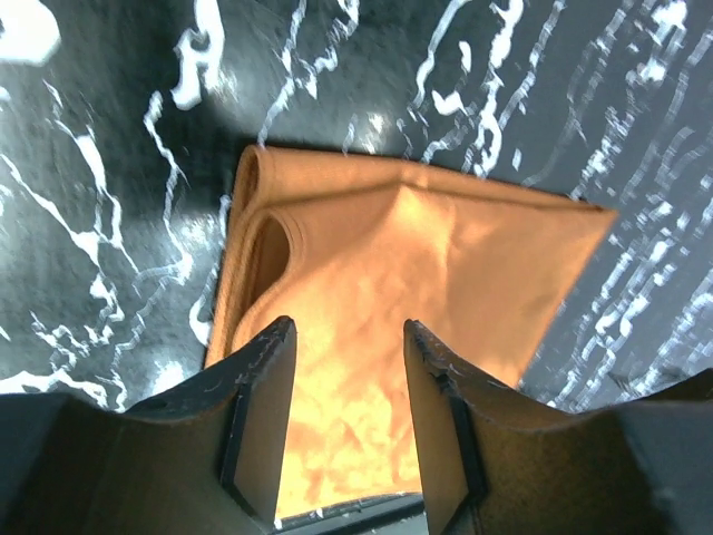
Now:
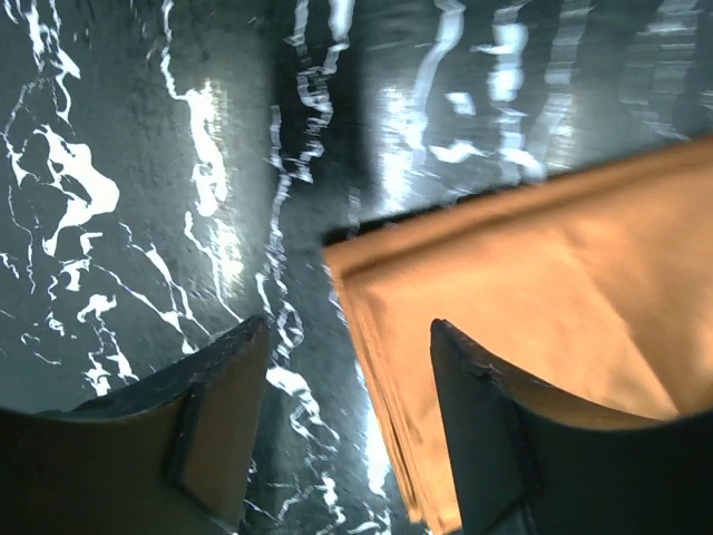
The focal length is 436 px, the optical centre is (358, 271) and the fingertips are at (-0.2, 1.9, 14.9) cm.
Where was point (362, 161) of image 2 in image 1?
[371, 86]
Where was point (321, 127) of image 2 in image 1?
[343, 36]
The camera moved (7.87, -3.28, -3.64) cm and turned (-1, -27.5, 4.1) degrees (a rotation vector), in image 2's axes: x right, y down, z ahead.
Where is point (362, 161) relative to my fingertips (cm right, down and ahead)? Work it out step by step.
In image 1: (371, 86)
Lens distortion: small
Without the rotation = (371, 86) rotated by (1, 27.5, -4.1) degrees = (586, 42)
Shift in x = 586 - 362 = 224 px
Pixels from centre = 586 - 358 = 228 px
Depth = (focal length × move right - pixels from centre × move ahead) / shift = (436 × 7.87 - 228 × (-3.64)) / 224 = (3431.32 - (-829.92)) / 224 = 4261.24 / 224 = 19.0 cm
Right of the camera = (x - centre x) × depth / focal length = (362 - 358) × 19.0 / 436 = 0.2 cm
Down from the camera = (y - centre y) × depth / focal length = (161 - 271) × 19.0 / 436 = -4.8 cm
From the fingertips = (right, down, depth) - fingertips = (0.2, -4.8, 19.0) - (-0.2, 1.9, 14.9) = (0.4, -6.7, 4.1) cm
If I closed now, would that point be between the fingertips? no
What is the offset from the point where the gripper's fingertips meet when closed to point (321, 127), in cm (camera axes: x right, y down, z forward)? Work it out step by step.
In image 1: (343, 36)
Lens distortion: small
Without the rotation = (343, 36) rotated by (1, 27.5, -4.1) degrees = (547, -4)
Shift in x = 547 - 321 = 226 px
Pixels from centre = 547 - 358 = 189 px
Depth = (focal length × move right - pixels from centre × move ahead) / shift = (436 × 7.87 - 189 × (-3.64)) / 226 = (3431.32 - (-687.96)) / 226 = 4119.28 / 226 = 18.2 cm
Right of the camera = (x - centre x) × depth / focal length = (321 - 358) × 18.2 / 436 = -1.5 cm
Down from the camera = (y - centre y) × depth / focal length = (127 - 271) × 18.2 / 436 = -6.0 cm
From the fingertips = (right, down, depth) - fingertips = (-1.5, -6.0, 18.2) - (-0.2, 1.9, 14.9) = (-1.3, -7.9, 3.3) cm
If I closed now, would that point be between the fingertips? no
